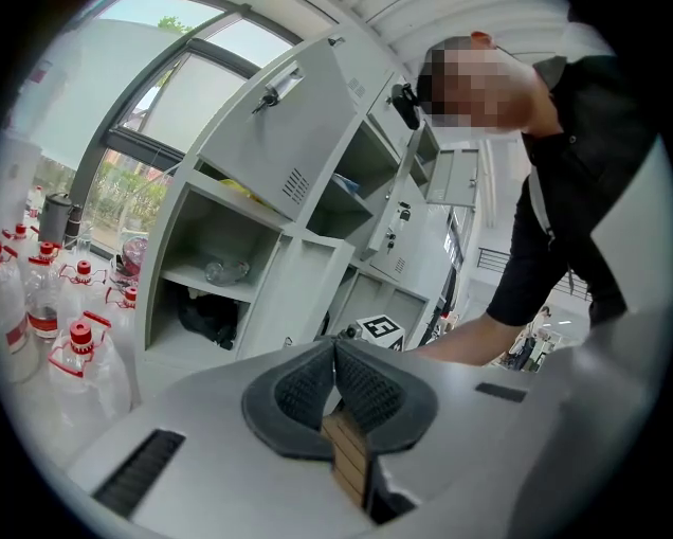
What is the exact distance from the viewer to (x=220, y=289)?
14.37 inches

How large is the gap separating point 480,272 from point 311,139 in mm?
6853

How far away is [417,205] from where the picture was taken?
0.692 meters

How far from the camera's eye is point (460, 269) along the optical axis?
4.306 metres

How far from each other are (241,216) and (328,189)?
40.2 centimetres

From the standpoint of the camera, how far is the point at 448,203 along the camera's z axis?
67.4 centimetres

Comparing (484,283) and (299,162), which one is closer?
(299,162)

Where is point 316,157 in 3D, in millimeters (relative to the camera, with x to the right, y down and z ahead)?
(-49, -281, 348)

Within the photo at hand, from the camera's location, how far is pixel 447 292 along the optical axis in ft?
6.520

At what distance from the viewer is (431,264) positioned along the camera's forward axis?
0.876 metres

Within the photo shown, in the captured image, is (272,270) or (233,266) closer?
(272,270)

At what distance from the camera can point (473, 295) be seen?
4869 millimetres

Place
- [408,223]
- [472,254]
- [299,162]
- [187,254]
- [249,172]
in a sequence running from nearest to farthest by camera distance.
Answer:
[249,172] → [299,162] → [187,254] → [408,223] → [472,254]

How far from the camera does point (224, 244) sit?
0.607m

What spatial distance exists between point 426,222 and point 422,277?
31.2 cm

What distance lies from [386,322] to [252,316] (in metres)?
0.331

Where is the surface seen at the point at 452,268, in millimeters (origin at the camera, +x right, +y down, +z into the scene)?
(1712, -10, 2063)

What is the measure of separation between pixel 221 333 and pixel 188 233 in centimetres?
41.9

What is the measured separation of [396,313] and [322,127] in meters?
0.574

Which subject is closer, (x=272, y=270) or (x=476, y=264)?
(x=272, y=270)

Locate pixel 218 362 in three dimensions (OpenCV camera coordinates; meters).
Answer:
(-0.358, 0.286, 0.381)

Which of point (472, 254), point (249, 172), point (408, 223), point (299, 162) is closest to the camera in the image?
point (249, 172)

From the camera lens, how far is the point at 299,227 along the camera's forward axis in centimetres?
39.1
